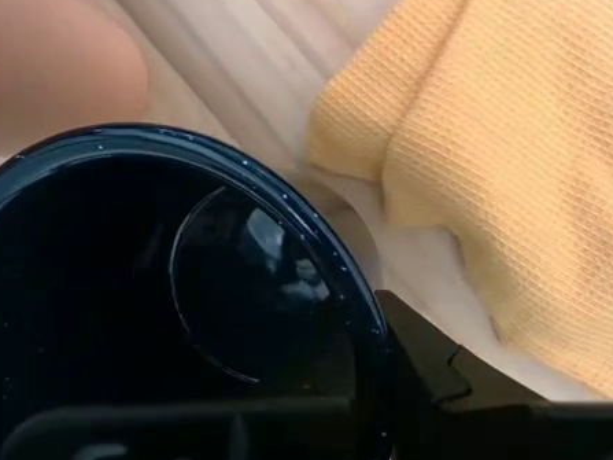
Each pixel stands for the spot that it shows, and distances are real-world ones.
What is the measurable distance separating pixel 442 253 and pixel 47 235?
0.18m

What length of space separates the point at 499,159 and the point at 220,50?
15.2cm

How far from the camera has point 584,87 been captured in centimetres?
18.6

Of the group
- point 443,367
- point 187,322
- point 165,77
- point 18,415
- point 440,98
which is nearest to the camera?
point 443,367

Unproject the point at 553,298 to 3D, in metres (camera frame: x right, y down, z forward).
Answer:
(0.110, 0.030, 0.190)

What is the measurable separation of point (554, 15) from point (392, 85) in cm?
7.7

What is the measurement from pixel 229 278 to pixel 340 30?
14.4 cm

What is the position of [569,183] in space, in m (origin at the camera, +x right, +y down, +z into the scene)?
(0.115, -0.020, 0.187)

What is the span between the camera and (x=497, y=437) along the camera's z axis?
1.77 inches

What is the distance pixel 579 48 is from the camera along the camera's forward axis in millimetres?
186

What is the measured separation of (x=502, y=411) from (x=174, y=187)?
0.392 ft

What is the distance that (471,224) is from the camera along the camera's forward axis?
0.19 metres

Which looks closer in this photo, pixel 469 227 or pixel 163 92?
pixel 469 227

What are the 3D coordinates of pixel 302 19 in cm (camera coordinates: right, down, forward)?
(-0.2, -10.7, 22.7)

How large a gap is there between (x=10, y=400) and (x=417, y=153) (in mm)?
160

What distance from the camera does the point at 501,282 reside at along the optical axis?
198 millimetres

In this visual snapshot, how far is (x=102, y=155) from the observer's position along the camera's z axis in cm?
9.0

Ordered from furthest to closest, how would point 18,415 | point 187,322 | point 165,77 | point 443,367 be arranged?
point 165,77 → point 187,322 → point 18,415 → point 443,367

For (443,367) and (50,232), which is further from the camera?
(50,232)

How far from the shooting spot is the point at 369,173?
21.9 centimetres

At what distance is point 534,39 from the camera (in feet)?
0.61

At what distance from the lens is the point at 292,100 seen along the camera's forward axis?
9.21 inches

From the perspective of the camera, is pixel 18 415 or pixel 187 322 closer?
pixel 18 415
